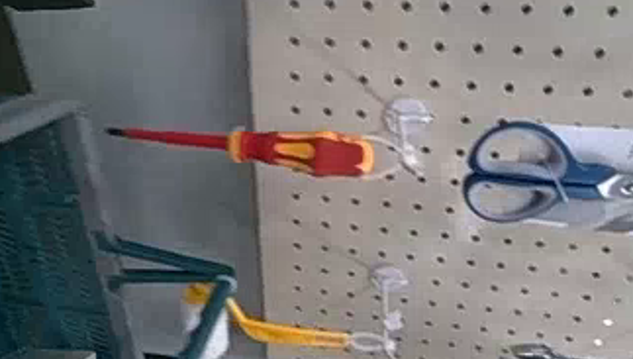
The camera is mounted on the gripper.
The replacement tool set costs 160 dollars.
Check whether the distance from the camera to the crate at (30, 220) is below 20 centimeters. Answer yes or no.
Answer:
No
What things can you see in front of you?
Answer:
Screwdriver, scissors, pegboard, hooks, green basket, yellow-handled tool
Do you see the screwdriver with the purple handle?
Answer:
The screwdriver's handle is actually red and yellow-orange, not purple.
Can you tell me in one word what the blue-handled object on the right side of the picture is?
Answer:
Scissors
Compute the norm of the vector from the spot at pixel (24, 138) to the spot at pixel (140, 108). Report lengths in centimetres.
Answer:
12.6
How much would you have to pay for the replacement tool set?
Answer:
160 dollars
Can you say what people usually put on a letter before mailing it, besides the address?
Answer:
A postage stamp
